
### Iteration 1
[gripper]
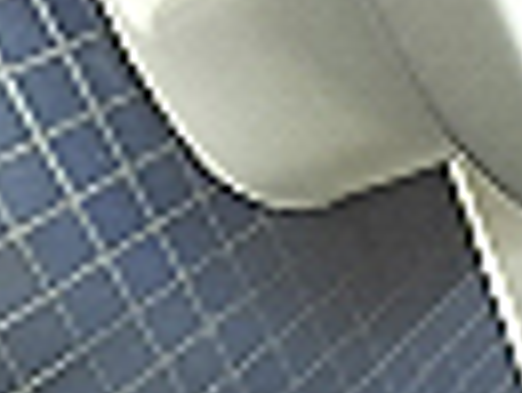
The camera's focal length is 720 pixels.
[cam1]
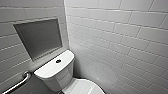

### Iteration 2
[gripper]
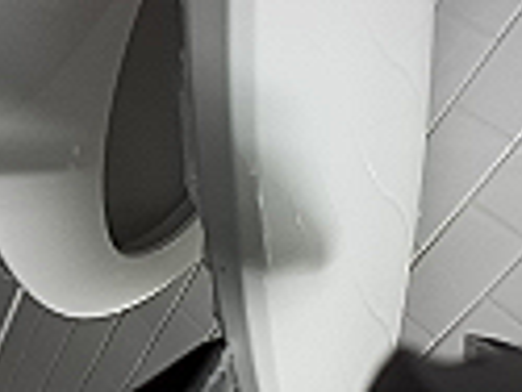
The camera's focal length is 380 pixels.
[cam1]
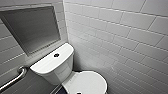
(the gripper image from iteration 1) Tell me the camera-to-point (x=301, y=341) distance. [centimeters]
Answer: 68 centimetres
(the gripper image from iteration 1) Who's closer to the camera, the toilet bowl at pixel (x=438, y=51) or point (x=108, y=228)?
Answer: the toilet bowl at pixel (x=438, y=51)
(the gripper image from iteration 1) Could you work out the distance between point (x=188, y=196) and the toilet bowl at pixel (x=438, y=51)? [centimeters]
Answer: 34 centimetres
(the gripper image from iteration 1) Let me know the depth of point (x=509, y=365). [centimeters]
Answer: 87 centimetres
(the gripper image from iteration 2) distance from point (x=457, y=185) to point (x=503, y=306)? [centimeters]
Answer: 15 centimetres
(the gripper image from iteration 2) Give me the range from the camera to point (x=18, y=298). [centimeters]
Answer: 77 centimetres
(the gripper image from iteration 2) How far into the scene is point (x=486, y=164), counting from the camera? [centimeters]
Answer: 42 centimetres
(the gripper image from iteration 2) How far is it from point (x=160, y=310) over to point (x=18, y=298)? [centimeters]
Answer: 35 centimetres
